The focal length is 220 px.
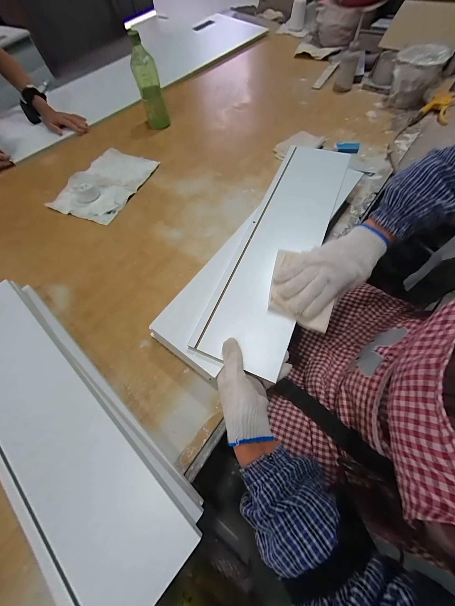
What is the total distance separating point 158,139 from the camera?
29.38 inches

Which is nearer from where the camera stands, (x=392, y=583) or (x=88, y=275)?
(x=392, y=583)

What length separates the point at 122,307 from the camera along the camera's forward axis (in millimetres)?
472

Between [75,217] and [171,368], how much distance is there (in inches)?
19.70

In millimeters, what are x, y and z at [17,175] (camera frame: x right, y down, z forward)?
(-646, -392, 682)

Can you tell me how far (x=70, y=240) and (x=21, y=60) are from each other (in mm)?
1451

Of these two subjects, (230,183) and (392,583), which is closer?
(392,583)

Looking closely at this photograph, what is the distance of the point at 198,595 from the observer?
0.496 m

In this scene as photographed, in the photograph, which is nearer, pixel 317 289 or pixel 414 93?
pixel 317 289

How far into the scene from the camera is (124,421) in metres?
0.345

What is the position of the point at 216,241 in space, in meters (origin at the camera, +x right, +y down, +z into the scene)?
(-0.026, -0.149, 0.534)

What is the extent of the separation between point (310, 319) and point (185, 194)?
483mm

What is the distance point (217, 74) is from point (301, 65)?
0.344 metres

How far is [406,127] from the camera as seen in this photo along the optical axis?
658 mm

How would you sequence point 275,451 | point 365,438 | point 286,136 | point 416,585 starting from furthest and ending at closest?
point 286,136 → point 365,438 → point 275,451 → point 416,585

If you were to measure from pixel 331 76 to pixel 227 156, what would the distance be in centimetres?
55.9

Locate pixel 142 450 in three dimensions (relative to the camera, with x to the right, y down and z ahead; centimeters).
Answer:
(-12.2, 21.1, 31.8)

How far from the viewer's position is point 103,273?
0.514 metres

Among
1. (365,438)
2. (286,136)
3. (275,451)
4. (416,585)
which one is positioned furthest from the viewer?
(286,136)

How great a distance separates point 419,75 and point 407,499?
1003mm

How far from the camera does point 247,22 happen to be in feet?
3.611

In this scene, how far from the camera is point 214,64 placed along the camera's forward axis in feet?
3.036

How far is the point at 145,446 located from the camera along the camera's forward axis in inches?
12.89
